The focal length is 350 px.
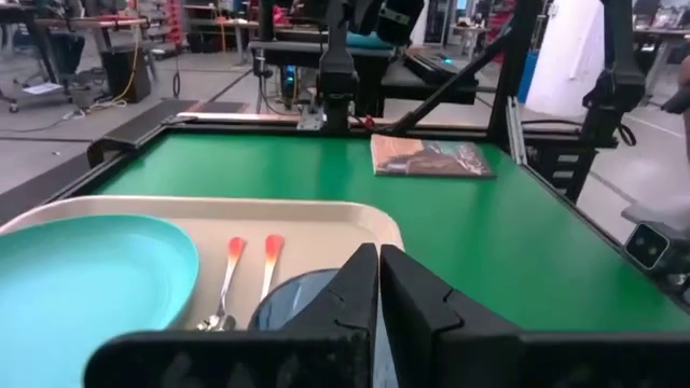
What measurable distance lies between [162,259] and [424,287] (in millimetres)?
421

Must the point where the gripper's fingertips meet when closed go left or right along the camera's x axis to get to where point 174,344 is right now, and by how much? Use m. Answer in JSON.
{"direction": "left", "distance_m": 0.028}

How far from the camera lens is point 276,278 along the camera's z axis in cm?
43.6

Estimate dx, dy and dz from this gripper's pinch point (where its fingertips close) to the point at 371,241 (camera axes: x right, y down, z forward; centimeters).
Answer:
(2.4, 4.7, 41.4)

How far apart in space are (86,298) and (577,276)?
24.78 inches

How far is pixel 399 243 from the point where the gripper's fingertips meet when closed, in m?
0.392

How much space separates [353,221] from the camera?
566 mm

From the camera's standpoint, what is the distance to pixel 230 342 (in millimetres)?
35

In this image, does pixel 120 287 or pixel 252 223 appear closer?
pixel 120 287

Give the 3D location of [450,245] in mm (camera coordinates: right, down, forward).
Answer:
(164, 76, 562)

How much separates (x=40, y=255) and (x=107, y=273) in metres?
0.082

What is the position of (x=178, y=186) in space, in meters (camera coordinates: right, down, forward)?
(-0.327, -0.021, 0.668)

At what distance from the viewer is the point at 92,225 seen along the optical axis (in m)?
0.445

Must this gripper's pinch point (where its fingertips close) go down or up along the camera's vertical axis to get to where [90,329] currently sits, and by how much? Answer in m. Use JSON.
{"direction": "down", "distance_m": 0.111}

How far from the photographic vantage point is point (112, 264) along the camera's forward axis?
415 millimetres

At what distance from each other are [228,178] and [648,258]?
735mm

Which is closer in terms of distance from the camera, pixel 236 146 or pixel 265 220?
pixel 265 220

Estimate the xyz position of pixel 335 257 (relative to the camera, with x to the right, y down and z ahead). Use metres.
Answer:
(-0.018, 0.082, 0.488)

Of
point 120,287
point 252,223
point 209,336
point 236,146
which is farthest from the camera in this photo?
point 236,146

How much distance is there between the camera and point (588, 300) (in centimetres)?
45.6

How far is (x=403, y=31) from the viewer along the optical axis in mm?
426

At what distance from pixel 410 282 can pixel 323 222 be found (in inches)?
19.32

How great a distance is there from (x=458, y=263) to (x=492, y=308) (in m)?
0.095

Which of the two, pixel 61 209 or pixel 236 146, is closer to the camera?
pixel 61 209

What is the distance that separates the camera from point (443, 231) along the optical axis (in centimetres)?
60.2

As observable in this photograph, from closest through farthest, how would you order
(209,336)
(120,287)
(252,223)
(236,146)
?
(209,336) → (120,287) → (252,223) → (236,146)

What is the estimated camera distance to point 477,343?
0.046 meters
